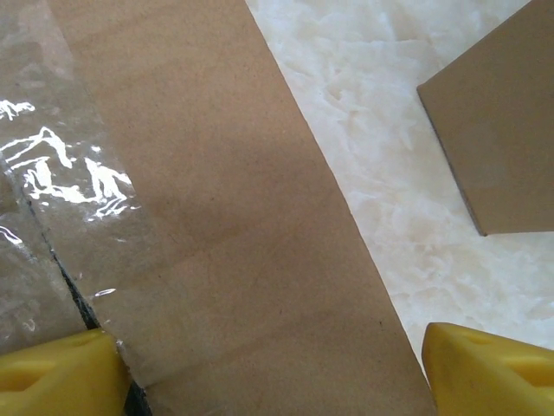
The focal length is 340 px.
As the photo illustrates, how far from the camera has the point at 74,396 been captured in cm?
6.7

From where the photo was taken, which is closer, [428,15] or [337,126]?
[337,126]

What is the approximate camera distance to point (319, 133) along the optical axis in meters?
0.259

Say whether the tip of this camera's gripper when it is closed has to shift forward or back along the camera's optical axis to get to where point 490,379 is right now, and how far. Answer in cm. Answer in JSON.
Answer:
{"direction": "back", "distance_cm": 2.6}

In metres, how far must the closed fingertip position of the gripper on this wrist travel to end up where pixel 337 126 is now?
0.201

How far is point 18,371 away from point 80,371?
1.3cm

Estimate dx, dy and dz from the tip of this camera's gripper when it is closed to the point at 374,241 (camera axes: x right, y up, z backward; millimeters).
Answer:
(74, 13, -167)

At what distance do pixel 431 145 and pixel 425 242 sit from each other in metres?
0.079

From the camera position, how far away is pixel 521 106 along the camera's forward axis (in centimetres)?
19.8

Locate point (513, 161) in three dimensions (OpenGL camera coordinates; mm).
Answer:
(153, 32, -218)

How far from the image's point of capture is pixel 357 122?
0.265m

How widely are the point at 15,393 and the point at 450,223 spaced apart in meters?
0.283

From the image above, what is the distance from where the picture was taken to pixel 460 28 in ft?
0.947

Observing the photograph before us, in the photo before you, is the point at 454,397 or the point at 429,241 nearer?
the point at 454,397

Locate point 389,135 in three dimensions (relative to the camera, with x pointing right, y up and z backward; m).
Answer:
(0.089, 0.060, -0.269)

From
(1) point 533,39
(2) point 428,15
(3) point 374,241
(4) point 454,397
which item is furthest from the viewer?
(2) point 428,15

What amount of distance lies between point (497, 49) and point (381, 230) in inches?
5.37

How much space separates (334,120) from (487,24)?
0.171 meters

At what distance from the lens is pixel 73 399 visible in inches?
2.62

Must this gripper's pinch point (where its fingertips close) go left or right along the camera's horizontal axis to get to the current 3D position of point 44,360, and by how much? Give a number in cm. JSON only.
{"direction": "left", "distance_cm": 5.0}

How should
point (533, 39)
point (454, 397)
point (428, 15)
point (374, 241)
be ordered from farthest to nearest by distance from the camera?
point (428, 15)
point (374, 241)
point (533, 39)
point (454, 397)

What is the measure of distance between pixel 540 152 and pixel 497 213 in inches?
2.44

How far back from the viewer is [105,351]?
0.259 ft

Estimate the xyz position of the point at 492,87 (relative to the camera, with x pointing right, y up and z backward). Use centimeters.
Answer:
(13.5, 7.8, -21.1)

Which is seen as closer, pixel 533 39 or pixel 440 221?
pixel 533 39

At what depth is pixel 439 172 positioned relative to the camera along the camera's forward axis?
0.899 feet

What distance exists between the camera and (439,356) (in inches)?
3.43
